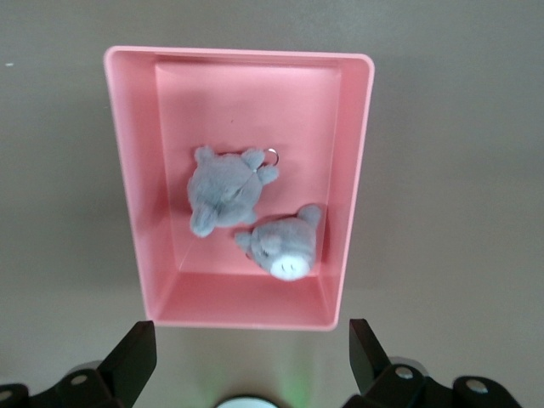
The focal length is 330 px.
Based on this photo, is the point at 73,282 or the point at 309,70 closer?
the point at 309,70

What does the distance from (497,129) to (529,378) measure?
1.597 ft

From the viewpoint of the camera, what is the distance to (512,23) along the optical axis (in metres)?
0.360

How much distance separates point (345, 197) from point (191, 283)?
0.262 metres

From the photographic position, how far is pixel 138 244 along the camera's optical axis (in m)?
0.374

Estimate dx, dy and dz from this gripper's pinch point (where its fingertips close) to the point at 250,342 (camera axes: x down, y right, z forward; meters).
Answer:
(0.176, -0.029, 0.397)

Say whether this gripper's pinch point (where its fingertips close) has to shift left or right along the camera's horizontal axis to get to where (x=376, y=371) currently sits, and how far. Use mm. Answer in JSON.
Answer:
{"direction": "right", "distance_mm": 46}

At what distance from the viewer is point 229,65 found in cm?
37.9

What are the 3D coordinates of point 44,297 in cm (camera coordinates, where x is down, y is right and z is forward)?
(14.7, -36.7, 52.1)

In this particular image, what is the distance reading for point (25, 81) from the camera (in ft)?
1.271

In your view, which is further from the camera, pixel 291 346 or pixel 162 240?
pixel 291 346

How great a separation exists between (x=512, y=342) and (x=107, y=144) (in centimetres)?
71.0

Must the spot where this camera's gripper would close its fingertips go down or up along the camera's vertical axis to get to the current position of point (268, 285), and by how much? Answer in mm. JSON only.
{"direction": "down", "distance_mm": 58}

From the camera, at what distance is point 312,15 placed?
358 millimetres

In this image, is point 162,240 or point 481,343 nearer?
point 162,240

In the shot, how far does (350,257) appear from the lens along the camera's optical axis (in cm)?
48.9

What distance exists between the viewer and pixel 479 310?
0.529 m

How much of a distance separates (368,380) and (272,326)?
31.6cm

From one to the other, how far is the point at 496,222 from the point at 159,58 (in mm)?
493

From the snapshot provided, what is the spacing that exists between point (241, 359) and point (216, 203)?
0.343 m

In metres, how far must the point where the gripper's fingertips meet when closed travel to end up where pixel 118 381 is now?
0.066

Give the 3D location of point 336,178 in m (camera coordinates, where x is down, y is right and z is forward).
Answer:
(-0.034, 0.078, 0.411)

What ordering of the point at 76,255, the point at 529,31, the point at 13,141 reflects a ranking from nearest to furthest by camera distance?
the point at 529,31 < the point at 13,141 < the point at 76,255

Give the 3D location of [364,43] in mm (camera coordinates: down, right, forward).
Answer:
(-183, 102, 369)

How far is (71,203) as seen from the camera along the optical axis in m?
0.454

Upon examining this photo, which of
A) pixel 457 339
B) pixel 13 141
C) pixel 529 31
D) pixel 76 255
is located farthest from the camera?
pixel 457 339

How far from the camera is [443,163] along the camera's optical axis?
0.427 m
